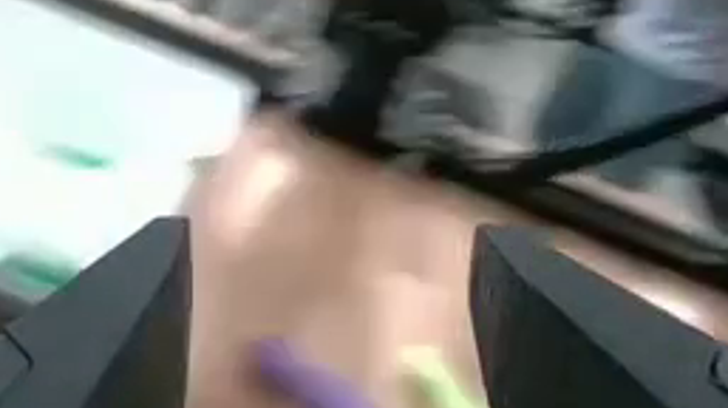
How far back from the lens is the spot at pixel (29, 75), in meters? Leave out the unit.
0.519
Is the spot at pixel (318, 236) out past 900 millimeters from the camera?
No
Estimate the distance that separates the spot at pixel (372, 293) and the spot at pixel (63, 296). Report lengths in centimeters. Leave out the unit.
43.5
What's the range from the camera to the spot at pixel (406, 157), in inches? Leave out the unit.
29.7
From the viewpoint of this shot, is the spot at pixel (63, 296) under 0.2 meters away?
Yes
